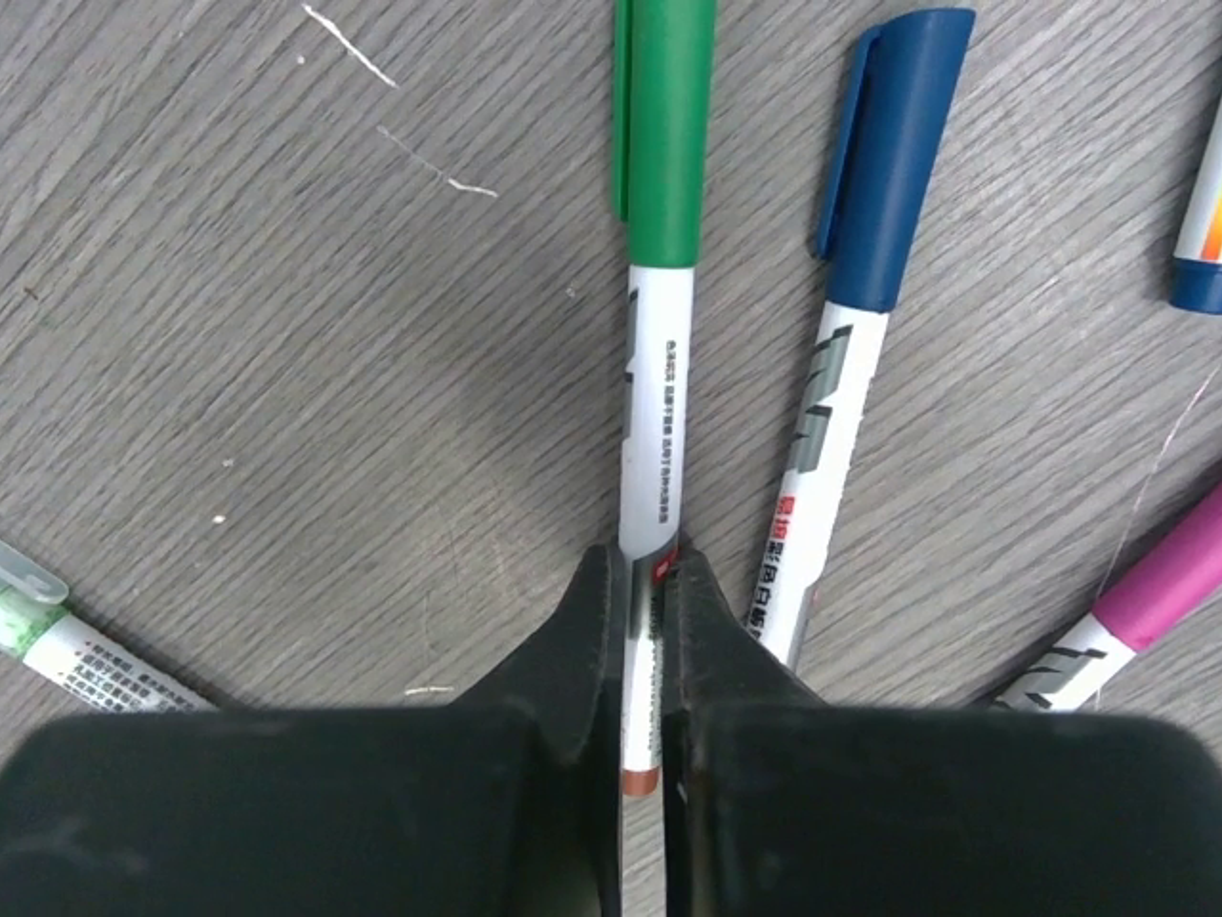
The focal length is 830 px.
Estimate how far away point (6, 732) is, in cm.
17.1
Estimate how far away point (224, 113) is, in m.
0.13
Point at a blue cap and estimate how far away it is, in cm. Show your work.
Position in the image: (911, 48)
Edge pixels: (839, 139), (932, 164)
Size in the image = sqrt((932 - 839)^2 + (164 - 139)^2) = 96 px
Actual size ≈ 1.4 cm
Depth = focal length * actual size / size in the image = 830 * 1.4 / 96 = 12.1 cm
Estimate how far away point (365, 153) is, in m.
0.13
